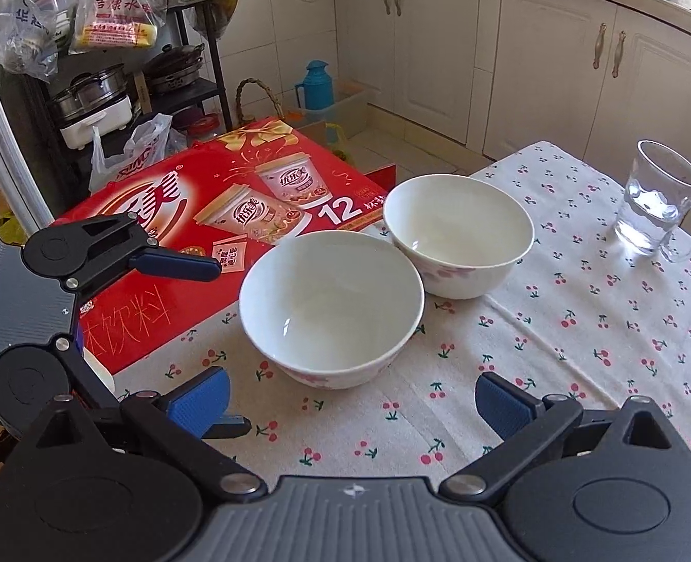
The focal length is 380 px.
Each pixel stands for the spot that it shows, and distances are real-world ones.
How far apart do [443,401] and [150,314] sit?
0.259 m

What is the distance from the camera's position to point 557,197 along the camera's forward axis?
14.35 inches

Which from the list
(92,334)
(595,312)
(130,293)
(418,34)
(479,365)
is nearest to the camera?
(479,365)

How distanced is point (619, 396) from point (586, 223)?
196 millimetres

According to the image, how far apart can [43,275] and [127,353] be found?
149 mm

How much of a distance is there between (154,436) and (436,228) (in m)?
0.277

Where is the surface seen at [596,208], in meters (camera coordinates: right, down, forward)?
(0.276, -0.080, 0.353)

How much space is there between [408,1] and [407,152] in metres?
0.636

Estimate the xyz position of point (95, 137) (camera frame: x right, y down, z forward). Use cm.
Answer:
(-67.9, -38.8, 82.8)

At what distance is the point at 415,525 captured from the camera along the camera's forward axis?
0.141ft

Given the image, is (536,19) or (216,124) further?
(216,124)

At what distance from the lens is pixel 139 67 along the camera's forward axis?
1069 mm

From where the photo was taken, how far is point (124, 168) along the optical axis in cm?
84.7

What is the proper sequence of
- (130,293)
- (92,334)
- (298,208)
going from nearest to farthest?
(92,334) → (130,293) → (298,208)

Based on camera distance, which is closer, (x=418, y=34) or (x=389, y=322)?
(x=389, y=322)

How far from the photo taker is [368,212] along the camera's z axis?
39.4 centimetres

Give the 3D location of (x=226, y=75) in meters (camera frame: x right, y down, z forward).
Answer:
(-0.490, -0.840, 1.358)

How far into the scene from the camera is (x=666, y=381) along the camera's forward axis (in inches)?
8.33

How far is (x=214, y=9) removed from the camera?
2.936 feet

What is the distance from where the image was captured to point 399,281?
0.238 meters

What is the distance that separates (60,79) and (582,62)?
1.662 metres

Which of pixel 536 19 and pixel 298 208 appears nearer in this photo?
pixel 298 208

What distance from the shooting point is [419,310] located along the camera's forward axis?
0.210 m
